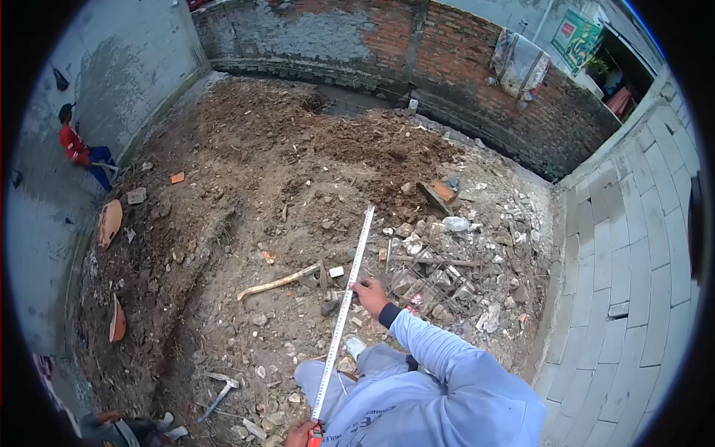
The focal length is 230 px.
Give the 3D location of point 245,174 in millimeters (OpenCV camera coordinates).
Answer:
(-990, -479, 1830)

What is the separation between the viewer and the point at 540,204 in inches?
72.55

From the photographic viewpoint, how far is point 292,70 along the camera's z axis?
2530 mm

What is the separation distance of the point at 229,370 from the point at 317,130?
2.12m

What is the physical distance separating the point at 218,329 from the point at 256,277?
48.6 centimetres

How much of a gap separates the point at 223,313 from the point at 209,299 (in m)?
0.28

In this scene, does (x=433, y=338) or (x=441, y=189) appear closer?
(x=433, y=338)

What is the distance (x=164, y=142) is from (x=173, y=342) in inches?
89.27

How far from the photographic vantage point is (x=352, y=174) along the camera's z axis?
5.230ft

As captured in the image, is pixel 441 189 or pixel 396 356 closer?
pixel 396 356

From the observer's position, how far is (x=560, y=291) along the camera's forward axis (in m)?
1.35

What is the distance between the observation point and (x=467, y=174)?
5.661 ft

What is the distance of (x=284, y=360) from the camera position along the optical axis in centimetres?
118.5

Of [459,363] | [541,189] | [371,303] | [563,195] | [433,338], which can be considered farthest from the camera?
[541,189]

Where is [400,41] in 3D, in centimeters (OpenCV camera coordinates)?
(46.9, -197.0, 178.5)

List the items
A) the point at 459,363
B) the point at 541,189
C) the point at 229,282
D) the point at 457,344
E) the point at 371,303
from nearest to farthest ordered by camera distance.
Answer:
the point at 459,363
the point at 457,344
the point at 371,303
the point at 229,282
the point at 541,189

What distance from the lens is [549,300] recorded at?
4.758ft

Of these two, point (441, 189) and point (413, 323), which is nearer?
point (413, 323)

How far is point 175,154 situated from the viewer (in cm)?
184.9

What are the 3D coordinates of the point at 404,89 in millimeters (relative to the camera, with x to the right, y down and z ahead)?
(571, -1635, 2292)

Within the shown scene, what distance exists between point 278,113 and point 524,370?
10.780 feet

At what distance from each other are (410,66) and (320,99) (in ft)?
3.75

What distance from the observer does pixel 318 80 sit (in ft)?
8.43
